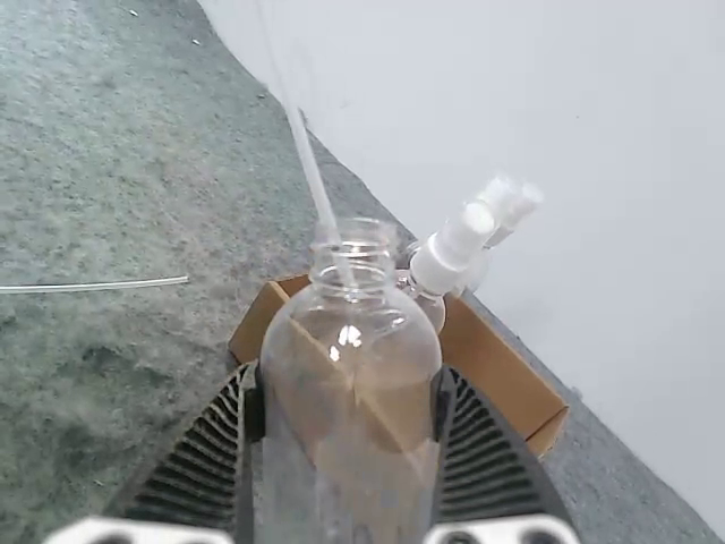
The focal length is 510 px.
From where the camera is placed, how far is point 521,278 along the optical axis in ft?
1.578

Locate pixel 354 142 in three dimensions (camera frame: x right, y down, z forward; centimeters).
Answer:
(-2.1, -14.2, 55.6)

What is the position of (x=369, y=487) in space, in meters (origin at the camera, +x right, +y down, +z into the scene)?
(-0.001, 0.051, 0.121)

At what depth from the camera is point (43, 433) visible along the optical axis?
0.665ft

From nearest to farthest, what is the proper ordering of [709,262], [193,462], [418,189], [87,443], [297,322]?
[193,462], [297,322], [87,443], [709,262], [418,189]

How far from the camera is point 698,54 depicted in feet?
1.278

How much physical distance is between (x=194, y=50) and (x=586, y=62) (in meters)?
0.408

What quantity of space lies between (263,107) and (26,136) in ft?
0.903

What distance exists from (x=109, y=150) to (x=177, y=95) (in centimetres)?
13.5

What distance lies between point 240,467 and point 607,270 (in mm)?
415

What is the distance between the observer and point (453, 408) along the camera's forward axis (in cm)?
10.8

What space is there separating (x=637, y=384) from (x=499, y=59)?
31.1cm

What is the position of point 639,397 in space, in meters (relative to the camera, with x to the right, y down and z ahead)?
(0.228, 0.107, 0.440)

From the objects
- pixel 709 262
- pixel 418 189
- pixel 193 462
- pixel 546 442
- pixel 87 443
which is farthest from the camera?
pixel 418 189

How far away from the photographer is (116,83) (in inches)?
16.90

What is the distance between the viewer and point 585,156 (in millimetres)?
437

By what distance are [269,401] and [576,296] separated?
39.5cm

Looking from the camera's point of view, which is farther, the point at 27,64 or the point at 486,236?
the point at 27,64

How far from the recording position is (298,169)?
499 mm

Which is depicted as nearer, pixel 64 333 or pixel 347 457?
pixel 347 457

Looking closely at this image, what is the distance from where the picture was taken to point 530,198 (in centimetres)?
29.6

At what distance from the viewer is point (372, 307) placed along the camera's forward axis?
11.5 cm
